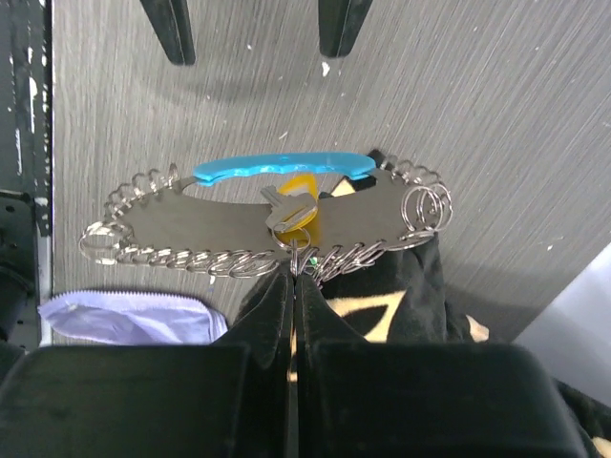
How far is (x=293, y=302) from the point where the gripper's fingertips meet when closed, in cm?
4.0

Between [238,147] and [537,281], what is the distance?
1.644 ft

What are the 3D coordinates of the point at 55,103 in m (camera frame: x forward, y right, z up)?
(0.273, -0.180, 0.096)

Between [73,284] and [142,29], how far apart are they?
25.7cm

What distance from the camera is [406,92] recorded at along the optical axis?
0.331m

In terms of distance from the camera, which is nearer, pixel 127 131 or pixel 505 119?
pixel 127 131

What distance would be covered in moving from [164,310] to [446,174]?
0.336 meters

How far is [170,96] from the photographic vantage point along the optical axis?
0.289 meters

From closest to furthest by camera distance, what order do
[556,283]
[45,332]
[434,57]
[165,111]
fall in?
[165,111] < [434,57] < [45,332] < [556,283]

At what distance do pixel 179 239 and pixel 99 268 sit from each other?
0.259m

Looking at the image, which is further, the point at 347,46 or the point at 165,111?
the point at 165,111

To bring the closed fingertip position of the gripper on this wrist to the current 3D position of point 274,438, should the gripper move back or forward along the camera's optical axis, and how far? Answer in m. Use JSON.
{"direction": "back", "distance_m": 0.080}

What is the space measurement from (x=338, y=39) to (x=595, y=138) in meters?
0.454

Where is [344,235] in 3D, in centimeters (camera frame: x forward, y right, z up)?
(16.6, 1.9, -0.1)

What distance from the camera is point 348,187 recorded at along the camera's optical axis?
14.58 inches

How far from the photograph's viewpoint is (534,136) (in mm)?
395

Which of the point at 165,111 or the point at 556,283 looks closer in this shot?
the point at 165,111

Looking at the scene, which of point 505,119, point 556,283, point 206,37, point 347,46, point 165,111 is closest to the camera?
point 347,46

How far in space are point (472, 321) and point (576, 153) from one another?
0.227m

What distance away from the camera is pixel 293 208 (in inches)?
6.72

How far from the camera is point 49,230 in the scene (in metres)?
0.334

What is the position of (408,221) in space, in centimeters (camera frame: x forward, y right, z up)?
(17.1, 4.9, 0.5)

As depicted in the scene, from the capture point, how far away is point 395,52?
0.307m

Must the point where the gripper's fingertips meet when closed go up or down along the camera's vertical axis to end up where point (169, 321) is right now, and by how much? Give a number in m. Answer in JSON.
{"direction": "down", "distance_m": 0.078}

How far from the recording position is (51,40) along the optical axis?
0.250 metres

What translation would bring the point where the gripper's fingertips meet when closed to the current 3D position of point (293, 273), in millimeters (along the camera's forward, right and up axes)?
(-9, 0, 3)

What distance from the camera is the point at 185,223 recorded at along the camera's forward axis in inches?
6.58
